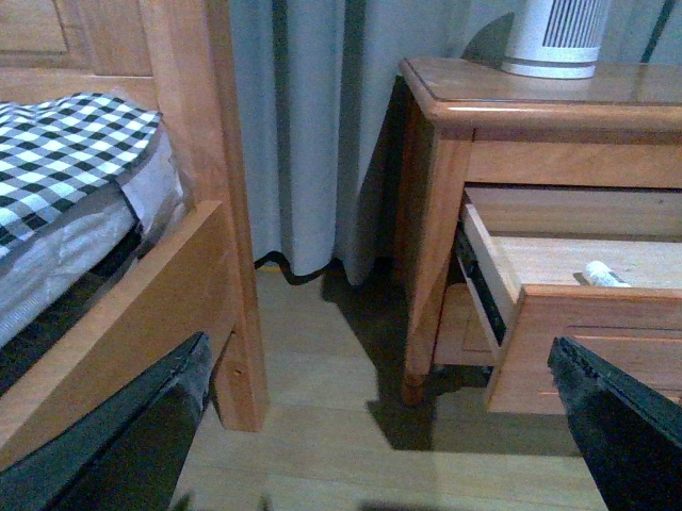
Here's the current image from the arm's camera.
Q1. How far is the checked cover at (75, 149) beyond where the jaws currently end, along the gripper axis?
1) 1.042 m
2) 0.375 m
3) 0.225 m
4) 0.625 m
A1. 3) 0.225 m

Q2. Please report the left/right offset of the checked cover at (75, 149) from the gripper.
1) right 0.199 m
2) left 0.199 m
A2. 2) left 0.199 m

